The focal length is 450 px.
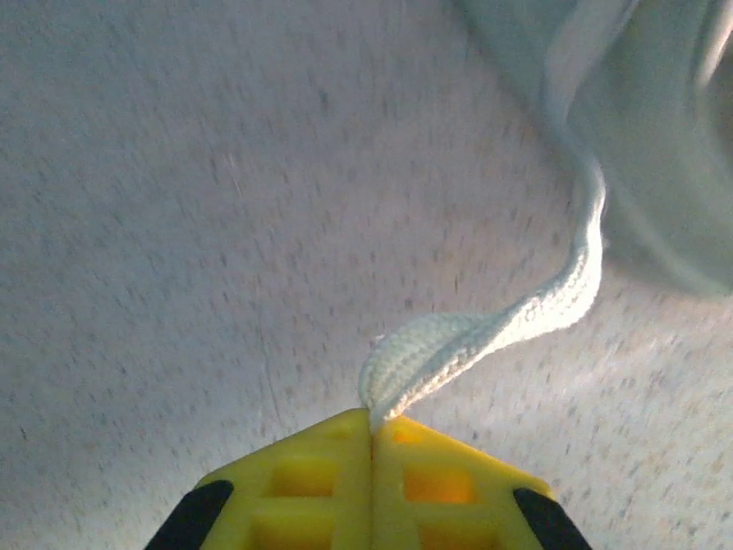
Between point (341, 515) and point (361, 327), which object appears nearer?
point (341, 515)

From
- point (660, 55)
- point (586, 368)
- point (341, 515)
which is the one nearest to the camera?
point (341, 515)

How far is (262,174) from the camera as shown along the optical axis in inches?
8.61

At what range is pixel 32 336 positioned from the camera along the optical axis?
25.9 cm

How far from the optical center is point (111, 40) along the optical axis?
0.220m

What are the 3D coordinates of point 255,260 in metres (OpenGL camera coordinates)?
(-0.056, 0.007, -0.227)

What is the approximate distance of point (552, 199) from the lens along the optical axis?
19.8cm

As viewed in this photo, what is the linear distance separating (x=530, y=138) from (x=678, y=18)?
70 mm

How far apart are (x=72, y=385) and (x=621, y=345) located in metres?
0.297

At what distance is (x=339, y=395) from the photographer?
0.231 metres

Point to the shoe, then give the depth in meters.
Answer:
(676,150), 0.186 meters

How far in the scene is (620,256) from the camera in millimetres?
197

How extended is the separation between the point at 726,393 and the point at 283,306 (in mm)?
210

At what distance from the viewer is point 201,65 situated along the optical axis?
215 mm

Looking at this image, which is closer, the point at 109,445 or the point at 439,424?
the point at 439,424

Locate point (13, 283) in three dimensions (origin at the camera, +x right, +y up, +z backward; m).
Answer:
(-0.204, -0.005, -0.255)

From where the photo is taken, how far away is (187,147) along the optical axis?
223 millimetres

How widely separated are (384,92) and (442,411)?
15.6 centimetres
